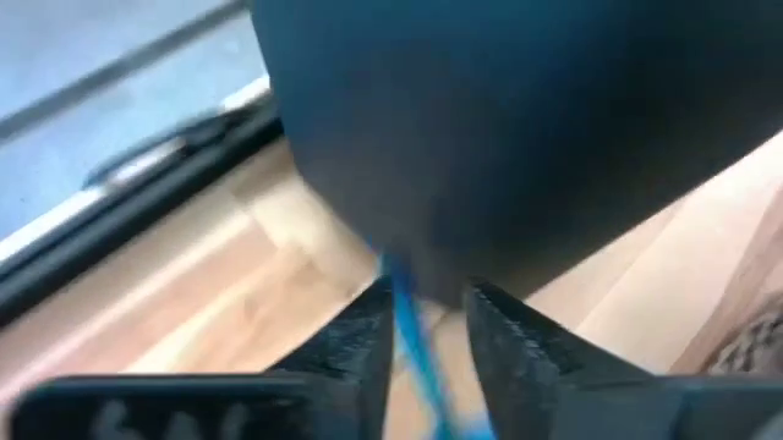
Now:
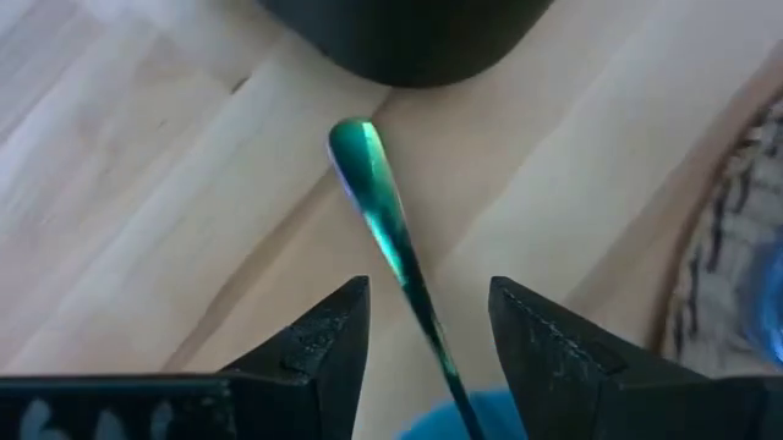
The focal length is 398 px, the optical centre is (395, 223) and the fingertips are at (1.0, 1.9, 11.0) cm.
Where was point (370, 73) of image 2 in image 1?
[434, 296]
